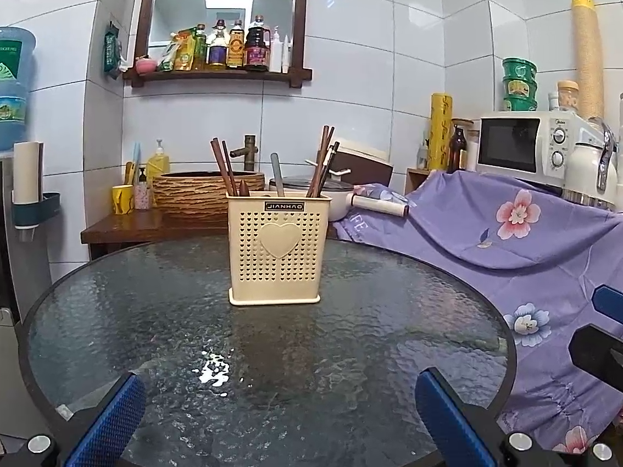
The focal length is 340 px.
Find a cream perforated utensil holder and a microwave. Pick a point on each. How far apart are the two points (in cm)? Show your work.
Cream perforated utensil holder: pixel (278, 251), depth ≈ 46.4 cm
Microwave: pixel (529, 148), depth ≈ 82.4 cm
Offset across the image ≈ 90.1 cm
Depth offset = 82.4 - 46.4 = 36.0 cm
Distance = √(offset across the image² + depth offset²) = √(90.1² + 36.0²) = 97.0 cm
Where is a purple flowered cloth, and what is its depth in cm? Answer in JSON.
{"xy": [529, 247], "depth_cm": 72.5}
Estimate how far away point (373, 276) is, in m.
0.63
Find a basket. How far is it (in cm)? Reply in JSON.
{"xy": [200, 192], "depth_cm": 95.7}
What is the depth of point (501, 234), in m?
0.84
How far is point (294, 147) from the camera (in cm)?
137.2
